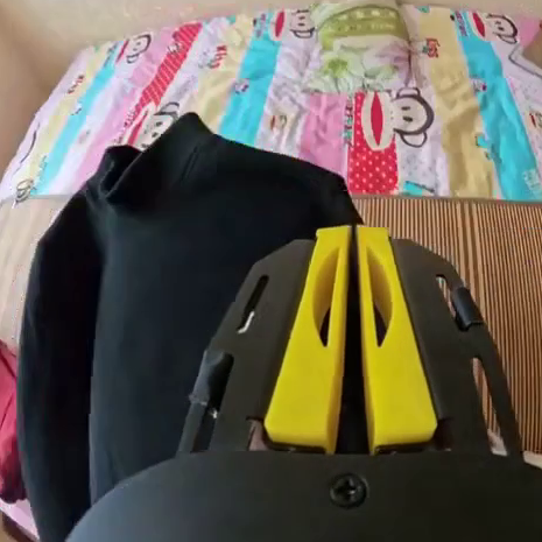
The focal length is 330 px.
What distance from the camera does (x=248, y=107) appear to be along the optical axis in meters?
1.000

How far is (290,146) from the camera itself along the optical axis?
897 mm

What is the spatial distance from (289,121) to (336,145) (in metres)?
0.180

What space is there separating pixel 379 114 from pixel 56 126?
1.396 metres

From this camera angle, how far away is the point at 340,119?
88.1 cm

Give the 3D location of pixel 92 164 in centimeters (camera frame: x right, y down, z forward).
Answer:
(-67.3, -36.7, 110.1)

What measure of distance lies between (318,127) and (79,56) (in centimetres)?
160.2

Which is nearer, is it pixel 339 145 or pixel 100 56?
pixel 339 145

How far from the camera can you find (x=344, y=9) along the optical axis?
982 millimetres

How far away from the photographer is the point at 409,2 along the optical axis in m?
0.988

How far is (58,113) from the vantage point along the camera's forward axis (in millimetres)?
1310

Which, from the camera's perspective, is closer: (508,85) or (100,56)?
(508,85)

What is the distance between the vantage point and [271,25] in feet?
3.738

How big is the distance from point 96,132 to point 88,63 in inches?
26.07

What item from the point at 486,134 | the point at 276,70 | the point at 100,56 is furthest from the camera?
the point at 100,56

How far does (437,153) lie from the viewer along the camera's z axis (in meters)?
0.762

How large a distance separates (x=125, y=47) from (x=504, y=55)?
1733mm

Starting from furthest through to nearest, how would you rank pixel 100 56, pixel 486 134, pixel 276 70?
pixel 100 56, pixel 276 70, pixel 486 134

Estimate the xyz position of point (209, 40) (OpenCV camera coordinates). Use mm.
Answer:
(-312, -972, 1202)

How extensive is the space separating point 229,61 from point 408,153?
0.805 meters

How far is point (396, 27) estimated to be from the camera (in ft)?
2.930

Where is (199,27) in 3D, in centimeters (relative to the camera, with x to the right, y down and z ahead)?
(-38.5, -110.2, 126.4)
